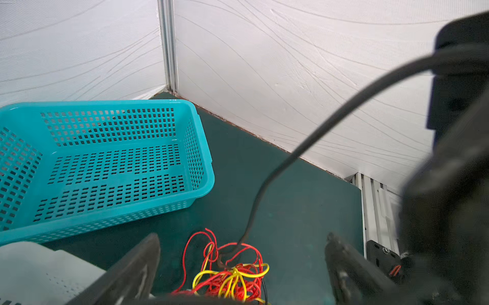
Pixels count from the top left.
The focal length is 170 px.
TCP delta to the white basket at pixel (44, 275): left by 23.6 cm, down by 13.4 cm, forward by 5.6 cm
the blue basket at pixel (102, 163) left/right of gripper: left
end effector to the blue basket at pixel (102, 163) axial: 27.3 cm
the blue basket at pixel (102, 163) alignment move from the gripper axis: left by 31.9 cm, down by 12.1 cm
